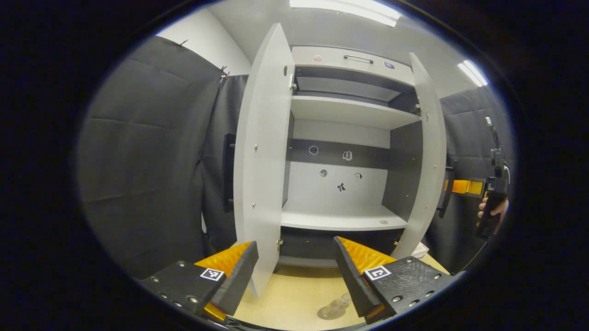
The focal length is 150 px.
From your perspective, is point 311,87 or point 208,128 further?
point 208,128

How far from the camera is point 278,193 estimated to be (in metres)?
0.382

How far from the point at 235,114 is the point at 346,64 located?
2.833 ft

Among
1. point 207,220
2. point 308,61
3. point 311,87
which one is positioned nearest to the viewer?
point 308,61

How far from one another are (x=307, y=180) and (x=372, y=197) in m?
0.351

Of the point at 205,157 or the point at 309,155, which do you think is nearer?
the point at 309,155

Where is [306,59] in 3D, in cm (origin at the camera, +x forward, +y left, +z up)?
(40.5, -4.5, 46.0)

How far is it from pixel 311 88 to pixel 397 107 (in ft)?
1.423

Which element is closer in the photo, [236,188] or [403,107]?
[236,188]

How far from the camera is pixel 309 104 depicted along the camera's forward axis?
1.581ft

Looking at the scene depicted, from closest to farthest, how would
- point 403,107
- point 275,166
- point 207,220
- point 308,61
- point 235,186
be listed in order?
point 235,186 < point 275,166 < point 308,61 < point 403,107 < point 207,220

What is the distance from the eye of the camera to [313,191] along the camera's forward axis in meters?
0.707

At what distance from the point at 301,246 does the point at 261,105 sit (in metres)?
0.615

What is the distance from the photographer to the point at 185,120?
2.396 ft

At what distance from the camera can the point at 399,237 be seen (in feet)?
1.280

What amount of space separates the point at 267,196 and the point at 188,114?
93.3 centimetres

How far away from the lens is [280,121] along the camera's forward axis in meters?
0.335

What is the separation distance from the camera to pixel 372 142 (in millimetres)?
652

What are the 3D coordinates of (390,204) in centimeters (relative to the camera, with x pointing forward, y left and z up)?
(56.0, -44.7, -19.0)

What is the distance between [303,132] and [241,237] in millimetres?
612

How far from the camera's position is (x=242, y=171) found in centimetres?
17.9

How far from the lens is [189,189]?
0.788 meters

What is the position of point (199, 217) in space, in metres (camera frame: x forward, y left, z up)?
(0.827, 0.671, -0.395)
